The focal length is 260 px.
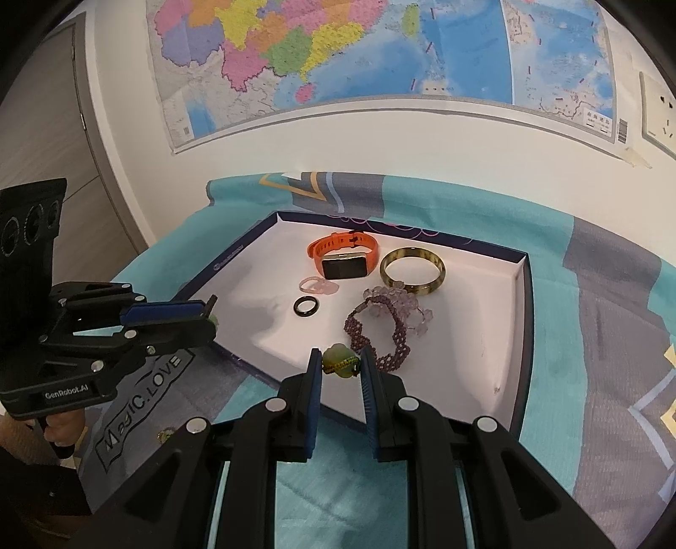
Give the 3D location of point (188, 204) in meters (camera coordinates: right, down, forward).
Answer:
(-0.479, -0.278, 0.687)

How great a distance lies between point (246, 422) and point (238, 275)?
0.23m

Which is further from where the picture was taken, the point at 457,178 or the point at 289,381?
the point at 457,178

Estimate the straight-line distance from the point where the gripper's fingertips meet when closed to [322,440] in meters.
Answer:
0.06

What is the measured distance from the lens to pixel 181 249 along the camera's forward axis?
37.1 centimetres

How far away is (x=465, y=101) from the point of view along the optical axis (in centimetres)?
20.6

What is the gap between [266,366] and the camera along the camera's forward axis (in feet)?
0.62

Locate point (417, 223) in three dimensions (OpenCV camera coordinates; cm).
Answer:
(10.2, -9.0, 32.1)

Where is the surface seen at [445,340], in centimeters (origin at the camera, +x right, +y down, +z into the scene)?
(7.9, 3.6, 18.1)

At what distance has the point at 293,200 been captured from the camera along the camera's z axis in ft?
1.39

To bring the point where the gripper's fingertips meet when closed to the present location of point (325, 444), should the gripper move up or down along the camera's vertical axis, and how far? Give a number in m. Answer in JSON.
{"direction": "down", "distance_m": 0.058}

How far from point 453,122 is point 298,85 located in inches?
8.84

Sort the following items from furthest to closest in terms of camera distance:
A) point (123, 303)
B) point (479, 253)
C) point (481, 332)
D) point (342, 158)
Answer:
point (342, 158) > point (479, 253) > point (481, 332) > point (123, 303)

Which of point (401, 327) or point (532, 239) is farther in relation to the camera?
point (532, 239)

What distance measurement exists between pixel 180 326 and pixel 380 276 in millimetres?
177

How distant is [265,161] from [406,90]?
0.938 feet

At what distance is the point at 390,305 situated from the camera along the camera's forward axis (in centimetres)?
19.1

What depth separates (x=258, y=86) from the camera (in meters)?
0.31

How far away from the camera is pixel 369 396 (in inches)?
3.41

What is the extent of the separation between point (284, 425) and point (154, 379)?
0.20 m

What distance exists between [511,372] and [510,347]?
0.02 m

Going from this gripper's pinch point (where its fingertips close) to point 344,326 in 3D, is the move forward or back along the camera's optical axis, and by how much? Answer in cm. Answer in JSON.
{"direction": "forward", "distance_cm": 7.4}

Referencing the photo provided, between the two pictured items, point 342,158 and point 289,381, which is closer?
point 289,381

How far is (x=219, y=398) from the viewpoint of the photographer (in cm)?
17.4

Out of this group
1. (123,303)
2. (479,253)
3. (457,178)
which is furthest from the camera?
(457,178)

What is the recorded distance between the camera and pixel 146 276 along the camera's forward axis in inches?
12.97

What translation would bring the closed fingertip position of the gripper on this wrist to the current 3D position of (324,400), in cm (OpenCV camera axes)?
(-1.1, 3.6, 3.4)
